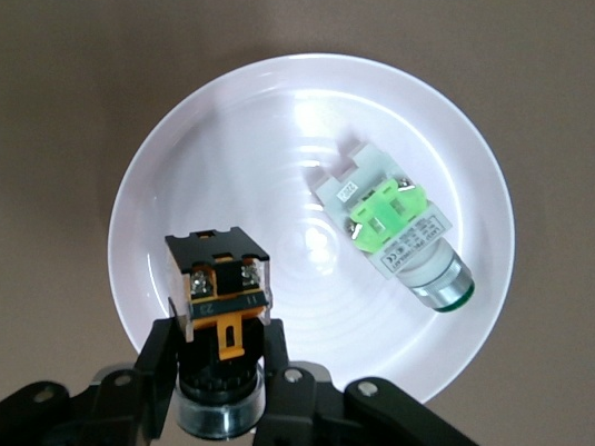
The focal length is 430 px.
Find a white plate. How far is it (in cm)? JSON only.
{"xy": [237, 155], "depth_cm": 19.9}
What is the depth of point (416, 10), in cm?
19.1
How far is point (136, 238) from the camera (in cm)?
19.8
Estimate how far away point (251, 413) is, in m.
0.14
